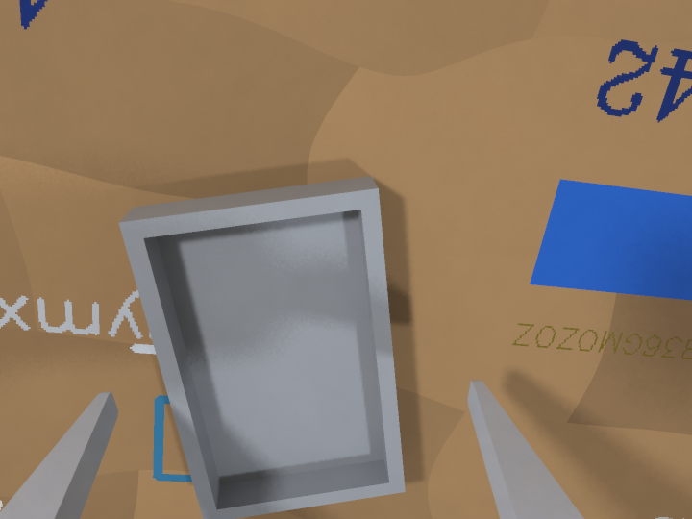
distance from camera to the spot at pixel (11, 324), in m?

0.155 m

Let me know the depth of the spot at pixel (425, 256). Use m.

0.159 m

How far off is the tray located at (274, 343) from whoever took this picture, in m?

0.162 m

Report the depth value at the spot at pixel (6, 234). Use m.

0.145 m

